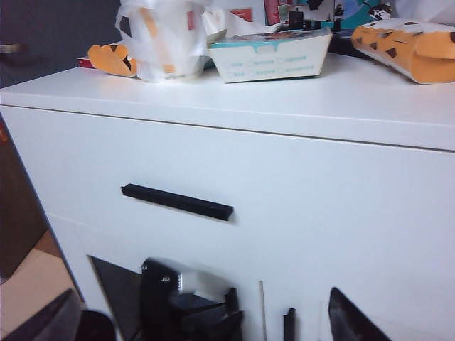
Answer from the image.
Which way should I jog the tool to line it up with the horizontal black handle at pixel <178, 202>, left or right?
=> left
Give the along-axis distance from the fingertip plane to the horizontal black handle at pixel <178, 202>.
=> 22.3 centimetres
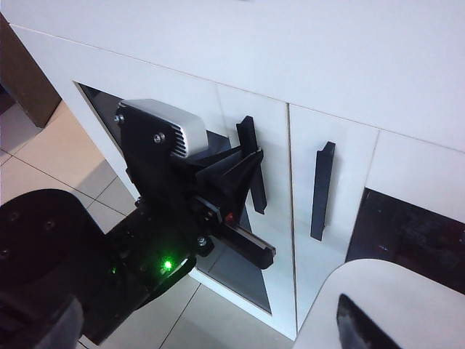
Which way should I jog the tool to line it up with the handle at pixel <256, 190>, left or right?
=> right
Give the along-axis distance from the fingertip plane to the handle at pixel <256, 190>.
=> 24.4 centimetres
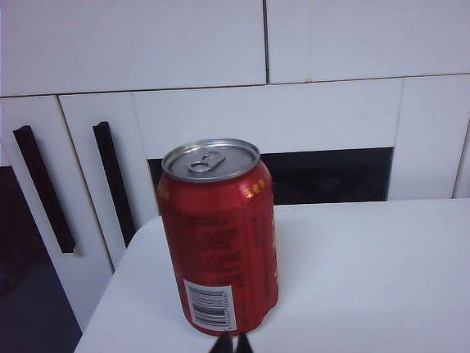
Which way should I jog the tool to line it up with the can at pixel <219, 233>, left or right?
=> left
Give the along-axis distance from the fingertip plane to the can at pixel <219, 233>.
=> 9.1 centimetres
